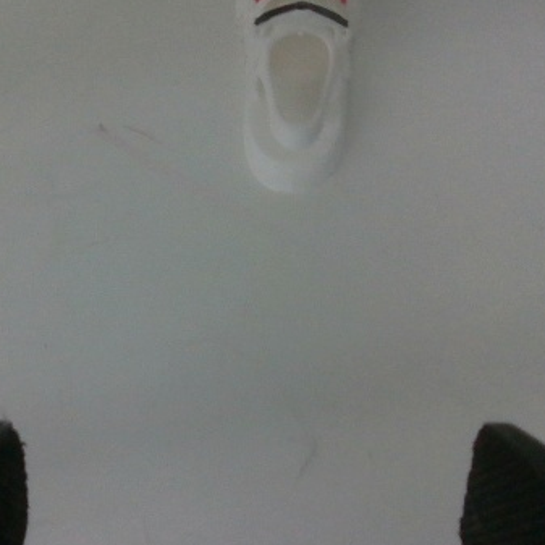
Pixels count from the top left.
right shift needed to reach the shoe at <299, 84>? yes
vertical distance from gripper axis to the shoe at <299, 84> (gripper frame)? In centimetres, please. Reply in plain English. For the arm to point straight at the shoe at <299, 84>, its up/down shift in the gripper's own frame is 3.5cm up.
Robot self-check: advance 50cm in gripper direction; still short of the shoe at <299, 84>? no
